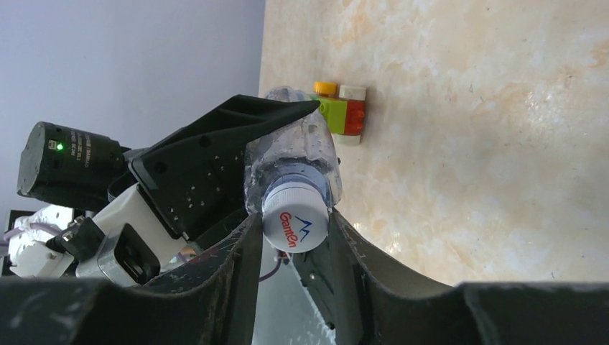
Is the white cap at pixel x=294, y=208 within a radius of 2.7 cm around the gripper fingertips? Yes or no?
Yes.
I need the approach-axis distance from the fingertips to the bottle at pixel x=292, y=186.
1.1 cm more.
